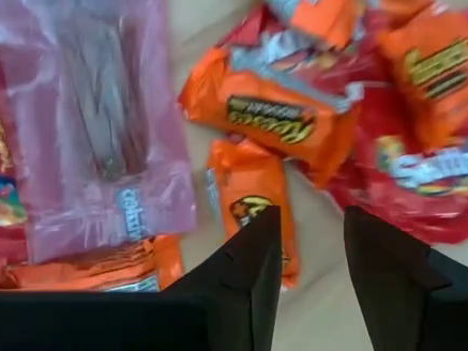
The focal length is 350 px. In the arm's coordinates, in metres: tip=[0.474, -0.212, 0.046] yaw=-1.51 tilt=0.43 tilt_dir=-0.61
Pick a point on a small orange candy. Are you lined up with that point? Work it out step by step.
Small orange candy: pixel (250, 207)
Where the gripper would land: (281, 206)
Offset right in the image ≈ -0.013 m
Offset up in the image ≈ 0.001 m
Image right, in the arm's axes = (cos(yaw), sin(yaw)) = (cos(-1.51), sin(-1.51)) = (0.061, -0.998)
Image up, in the arm's axes = (-sin(yaw), cos(yaw)) = (0.998, 0.061)
Move = offset right × image right + offset up × image up = -0.013 × (0.061, -0.998) + 0.001 × (0.998, 0.061) = (0.000, 0.013) m
New position = tip + move = (0.474, -0.212) + (0.000, 0.013) = (0.474, -0.199) m
Distance to move = √(0.000² + 0.013²) = 0.013 m
Lined up (within 0.02 m)? 0.013 < 0.02, so yes
